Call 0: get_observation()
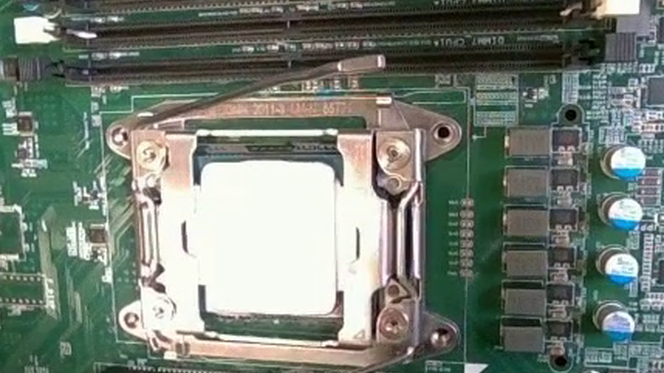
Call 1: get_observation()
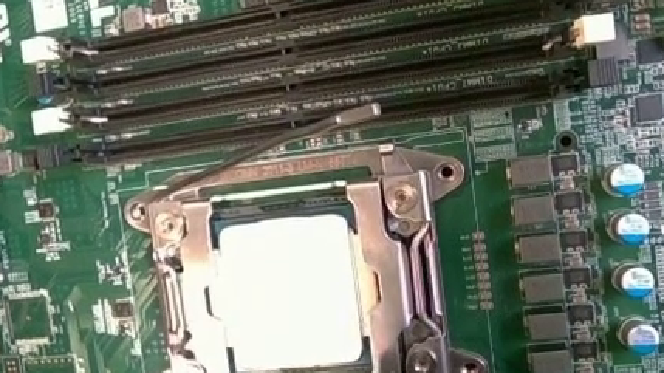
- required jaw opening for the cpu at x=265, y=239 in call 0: 1.6 inches
